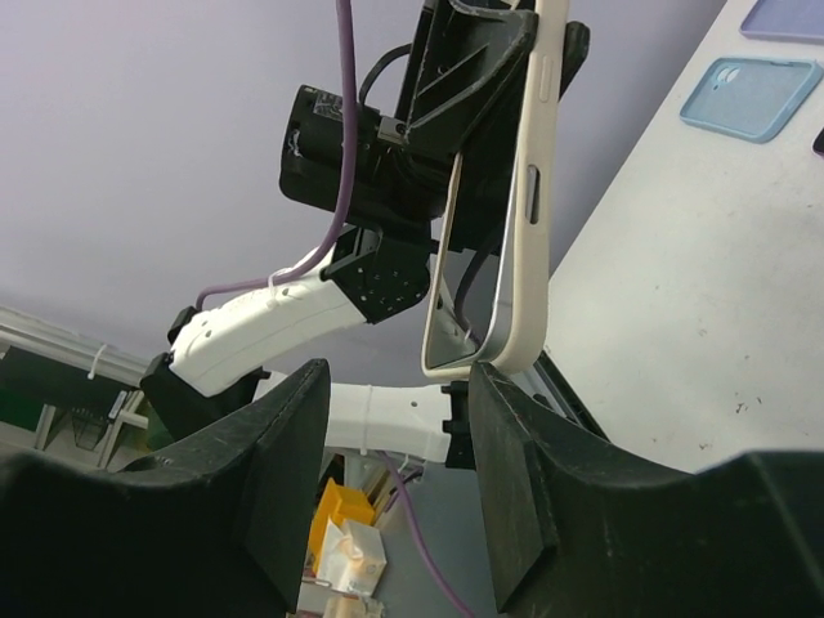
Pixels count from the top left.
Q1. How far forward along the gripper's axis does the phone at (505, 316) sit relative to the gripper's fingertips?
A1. 0.012 m

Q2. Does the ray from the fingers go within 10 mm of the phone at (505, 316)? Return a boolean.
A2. false

